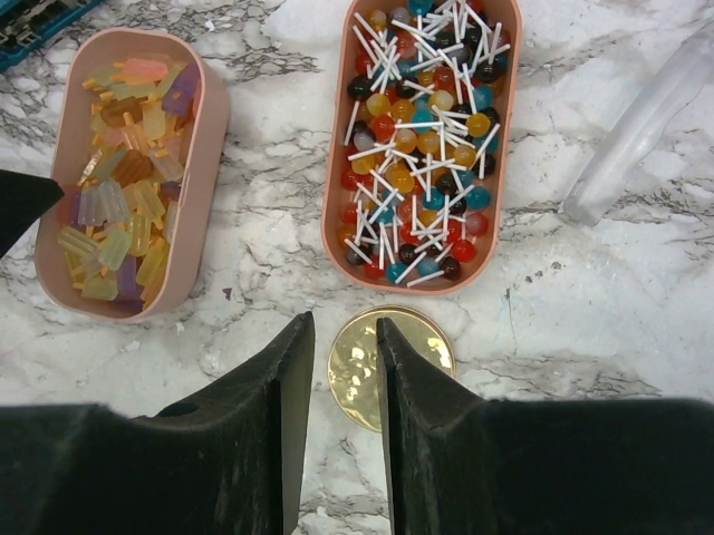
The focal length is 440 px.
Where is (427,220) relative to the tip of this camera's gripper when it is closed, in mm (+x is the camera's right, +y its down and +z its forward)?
(48, -51, 125)

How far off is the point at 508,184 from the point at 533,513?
280 millimetres

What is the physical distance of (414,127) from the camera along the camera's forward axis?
0.880ft

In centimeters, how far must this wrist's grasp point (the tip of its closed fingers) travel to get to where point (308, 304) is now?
16.1

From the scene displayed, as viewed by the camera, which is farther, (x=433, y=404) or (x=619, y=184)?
(x=619, y=184)

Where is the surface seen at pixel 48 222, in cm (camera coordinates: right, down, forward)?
(-21.3, -3.3, 29.4)

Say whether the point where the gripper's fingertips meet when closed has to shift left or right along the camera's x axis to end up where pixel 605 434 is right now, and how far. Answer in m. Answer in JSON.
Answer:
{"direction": "right", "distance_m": 0.024}

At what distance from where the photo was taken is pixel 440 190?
0.886ft

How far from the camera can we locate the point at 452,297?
0.956 feet

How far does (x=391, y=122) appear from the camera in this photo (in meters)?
0.268

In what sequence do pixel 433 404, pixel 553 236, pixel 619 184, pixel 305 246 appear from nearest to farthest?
1. pixel 433 404
2. pixel 619 184
3. pixel 553 236
4. pixel 305 246

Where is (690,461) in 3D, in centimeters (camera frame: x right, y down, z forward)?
(2.3, 1.3, 3.0)

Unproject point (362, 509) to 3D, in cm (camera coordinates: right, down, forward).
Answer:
(0.1, 16.6, 30.1)

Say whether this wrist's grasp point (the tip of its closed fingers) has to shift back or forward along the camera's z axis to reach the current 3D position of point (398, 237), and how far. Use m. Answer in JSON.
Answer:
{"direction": "forward", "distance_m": 0.134}

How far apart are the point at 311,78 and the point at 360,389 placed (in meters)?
0.217

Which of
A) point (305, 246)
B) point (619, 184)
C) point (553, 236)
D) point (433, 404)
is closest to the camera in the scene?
point (433, 404)

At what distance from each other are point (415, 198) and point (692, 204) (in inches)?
6.74

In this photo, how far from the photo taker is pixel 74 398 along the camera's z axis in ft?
1.106

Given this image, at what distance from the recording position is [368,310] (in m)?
0.293

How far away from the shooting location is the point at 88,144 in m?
0.304

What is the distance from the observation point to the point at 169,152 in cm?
29.2

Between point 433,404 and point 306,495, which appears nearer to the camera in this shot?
point 433,404

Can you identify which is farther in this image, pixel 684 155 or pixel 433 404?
pixel 684 155

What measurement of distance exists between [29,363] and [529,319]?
38.0cm

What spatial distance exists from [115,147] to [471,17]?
24.9cm

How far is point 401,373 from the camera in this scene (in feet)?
0.307

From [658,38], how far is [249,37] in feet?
0.890
